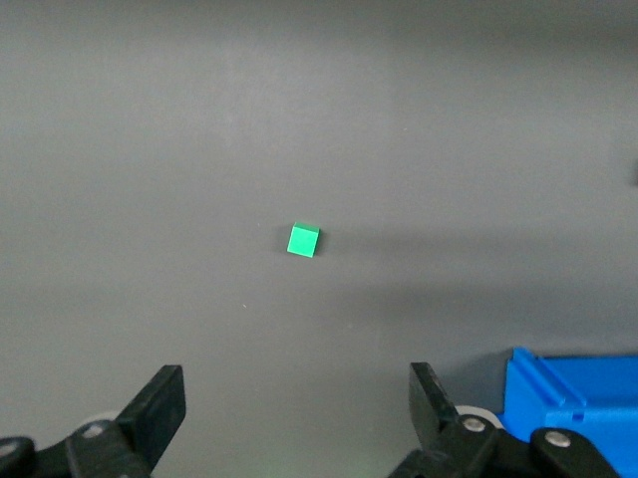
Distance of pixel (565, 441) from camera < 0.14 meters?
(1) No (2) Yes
2

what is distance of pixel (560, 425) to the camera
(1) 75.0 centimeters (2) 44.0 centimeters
2

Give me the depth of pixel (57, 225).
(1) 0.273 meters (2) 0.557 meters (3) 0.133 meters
2

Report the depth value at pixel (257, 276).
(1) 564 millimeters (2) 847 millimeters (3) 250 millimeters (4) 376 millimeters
1

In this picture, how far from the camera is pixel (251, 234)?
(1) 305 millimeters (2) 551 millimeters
2

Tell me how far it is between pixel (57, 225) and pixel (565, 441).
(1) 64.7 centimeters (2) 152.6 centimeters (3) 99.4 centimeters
1

